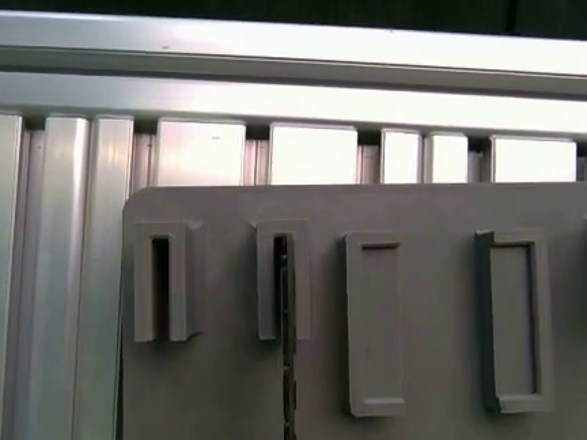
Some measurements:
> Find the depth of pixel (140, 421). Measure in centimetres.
17
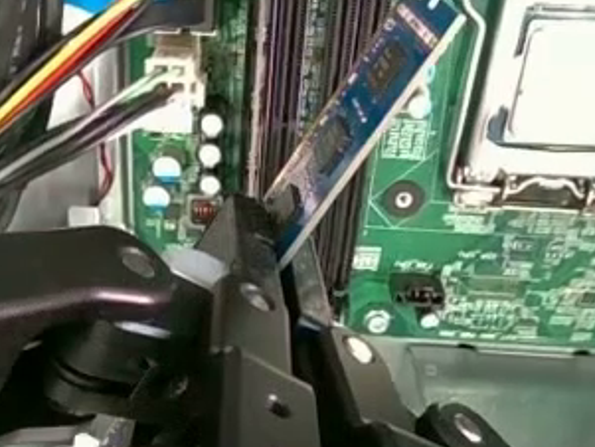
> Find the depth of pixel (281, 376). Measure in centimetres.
10
